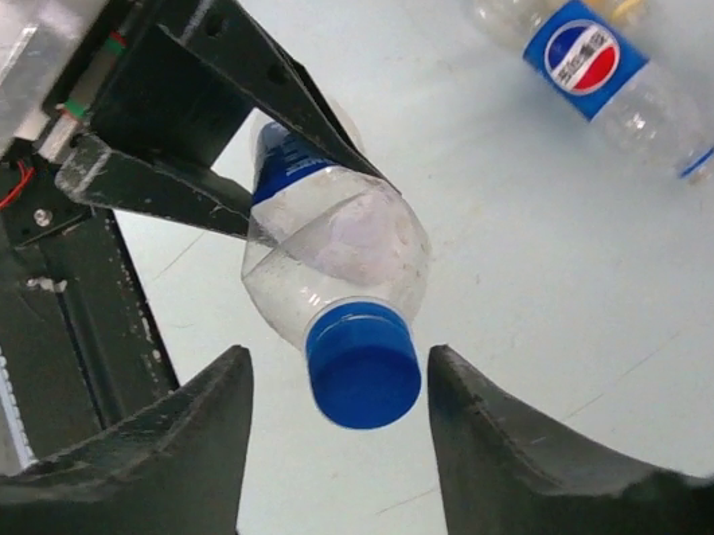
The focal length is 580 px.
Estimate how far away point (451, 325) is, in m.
0.438
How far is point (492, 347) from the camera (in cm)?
43.2
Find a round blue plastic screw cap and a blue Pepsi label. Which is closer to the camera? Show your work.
Round blue plastic screw cap: at (366, 378), depth ≈ 14.7 cm
Blue Pepsi label: at (586, 59), depth ≈ 42.6 cm
Comparison: 14.7 < 42.6
Answer: round blue plastic screw cap
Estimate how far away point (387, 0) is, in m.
0.512
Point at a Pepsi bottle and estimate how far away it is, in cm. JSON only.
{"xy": [619, 89], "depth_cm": 42.3}
